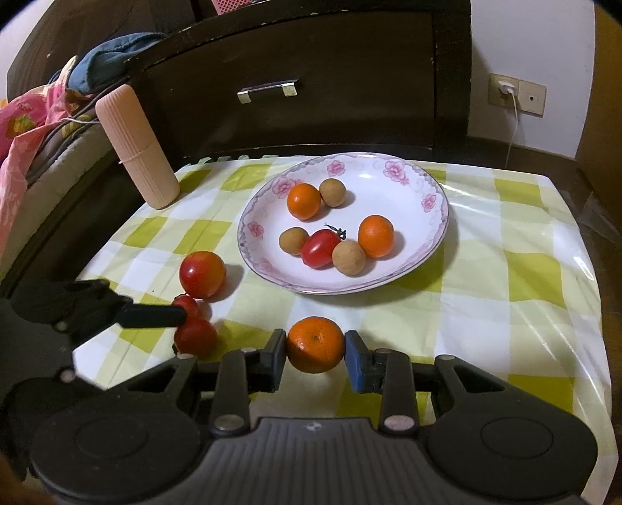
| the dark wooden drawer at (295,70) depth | 32.4cm |
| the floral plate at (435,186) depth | 23.5cm |
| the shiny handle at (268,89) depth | 34.1cm |
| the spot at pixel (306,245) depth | 23.0cm |
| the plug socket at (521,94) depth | 50.1cm |
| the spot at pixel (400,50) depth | 26.7cm |
